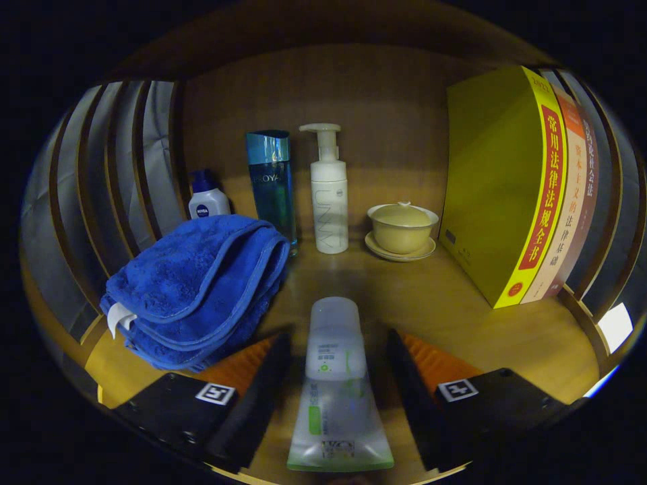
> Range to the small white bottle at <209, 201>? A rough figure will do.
28 centimetres
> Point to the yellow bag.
yellow bag not visible
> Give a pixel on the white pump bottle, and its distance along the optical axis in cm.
<329, 192>, 25 centimetres
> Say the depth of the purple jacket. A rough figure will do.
not in the image
